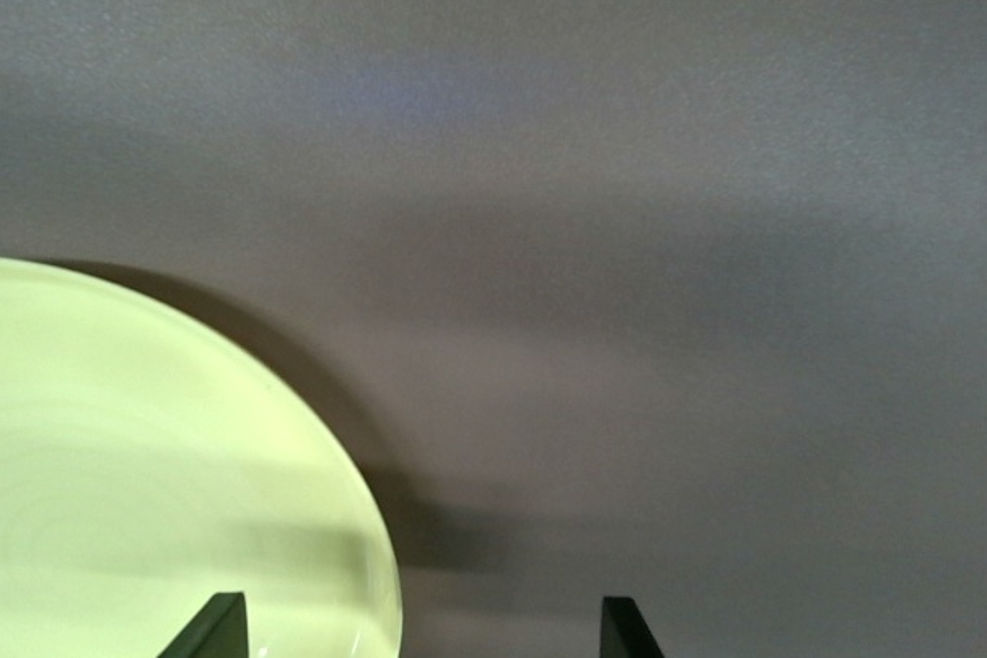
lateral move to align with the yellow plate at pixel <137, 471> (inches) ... left by 3
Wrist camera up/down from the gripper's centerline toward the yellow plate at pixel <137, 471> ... up
